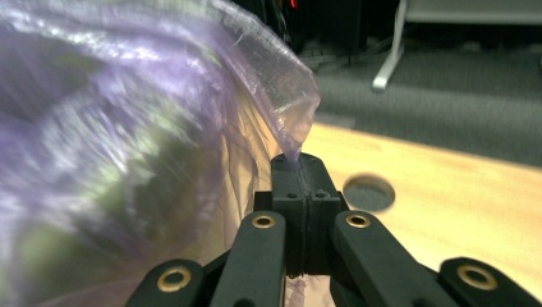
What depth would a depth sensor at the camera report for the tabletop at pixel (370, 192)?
It's about 283 millimeters away.
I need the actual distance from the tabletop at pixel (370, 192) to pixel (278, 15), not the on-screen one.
Looks like 1624 millimeters.
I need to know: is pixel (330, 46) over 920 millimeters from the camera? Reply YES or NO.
YES
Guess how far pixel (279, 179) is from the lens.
Around 92 millimeters.
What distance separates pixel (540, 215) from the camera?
Looks like 234 millimeters.
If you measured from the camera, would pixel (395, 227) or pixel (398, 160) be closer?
That would be pixel (395, 227).
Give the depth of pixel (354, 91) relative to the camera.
Maybe 1538 millimeters.
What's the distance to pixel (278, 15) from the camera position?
Maybe 1658 millimeters.
